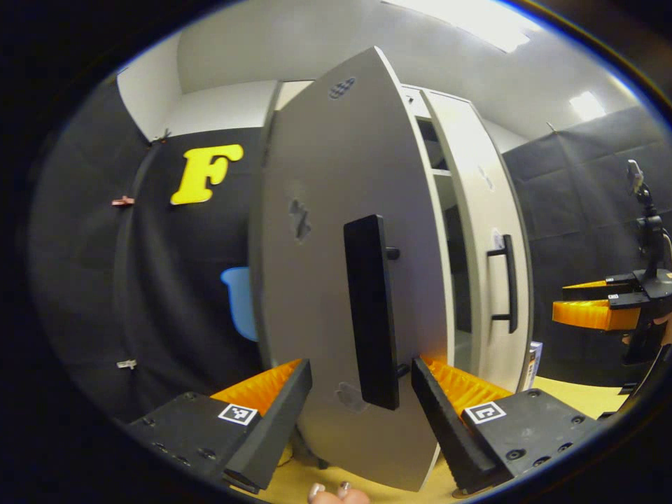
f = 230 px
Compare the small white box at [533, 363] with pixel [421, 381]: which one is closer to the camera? Should be pixel [421, 381].
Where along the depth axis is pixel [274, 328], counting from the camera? Looks like 0.311 metres.
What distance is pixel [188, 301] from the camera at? About 0.721 metres.
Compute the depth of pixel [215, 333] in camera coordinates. It's 0.745 metres away.
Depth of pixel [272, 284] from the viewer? About 0.314 metres.
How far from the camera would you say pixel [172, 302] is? Estimated at 0.686 metres.
